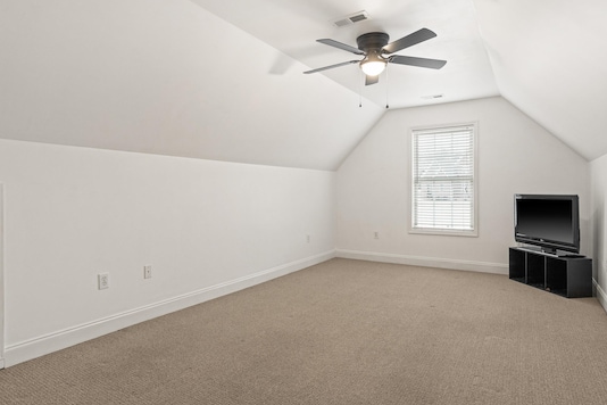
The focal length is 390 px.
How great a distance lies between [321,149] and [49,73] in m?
3.93

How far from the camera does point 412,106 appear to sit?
624 centimetres

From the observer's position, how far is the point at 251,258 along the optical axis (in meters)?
5.19

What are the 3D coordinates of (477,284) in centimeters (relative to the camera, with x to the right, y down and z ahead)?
(225, 106, 505)

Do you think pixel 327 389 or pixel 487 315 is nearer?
pixel 327 389

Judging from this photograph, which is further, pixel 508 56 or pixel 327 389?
pixel 508 56

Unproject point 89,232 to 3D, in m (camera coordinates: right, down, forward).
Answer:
(-1.79, 0.25, 3.33)

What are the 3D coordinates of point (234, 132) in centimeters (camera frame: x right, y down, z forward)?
(-76, -77, 437)

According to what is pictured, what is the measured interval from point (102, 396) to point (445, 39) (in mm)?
3789

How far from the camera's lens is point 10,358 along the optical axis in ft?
9.27

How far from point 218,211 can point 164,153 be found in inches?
39.6

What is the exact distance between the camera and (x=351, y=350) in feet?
10.0

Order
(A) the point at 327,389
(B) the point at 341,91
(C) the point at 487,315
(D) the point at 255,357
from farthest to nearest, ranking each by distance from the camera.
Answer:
1. (B) the point at 341,91
2. (C) the point at 487,315
3. (D) the point at 255,357
4. (A) the point at 327,389

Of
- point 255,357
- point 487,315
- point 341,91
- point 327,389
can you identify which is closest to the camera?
point 327,389

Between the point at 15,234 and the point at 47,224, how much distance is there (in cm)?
22

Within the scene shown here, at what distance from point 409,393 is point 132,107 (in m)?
2.95

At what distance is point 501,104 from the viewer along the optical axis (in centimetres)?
561

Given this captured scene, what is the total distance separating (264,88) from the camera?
159 inches

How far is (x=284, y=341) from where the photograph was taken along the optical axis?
3239 millimetres

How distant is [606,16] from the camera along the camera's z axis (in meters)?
1.79

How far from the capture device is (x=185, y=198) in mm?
4234

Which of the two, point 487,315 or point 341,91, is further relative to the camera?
point 341,91

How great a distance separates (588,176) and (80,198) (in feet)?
18.9
